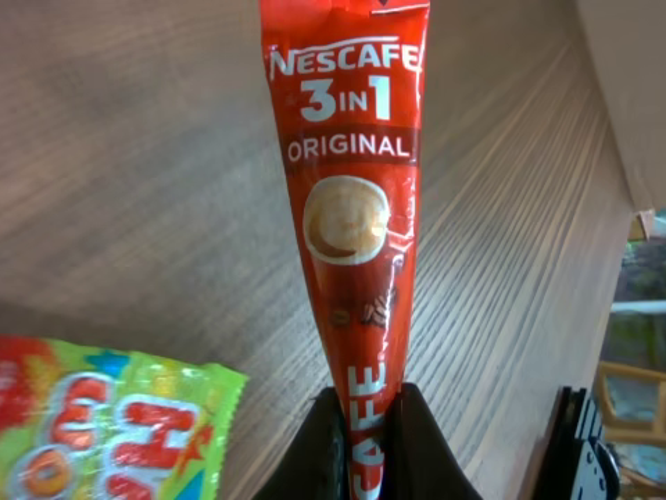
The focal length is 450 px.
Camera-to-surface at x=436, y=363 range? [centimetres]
around 26.6 cm

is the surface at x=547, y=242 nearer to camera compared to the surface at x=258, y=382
no

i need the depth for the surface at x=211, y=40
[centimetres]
around 18.9 cm

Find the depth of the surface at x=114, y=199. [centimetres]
around 15.8 cm

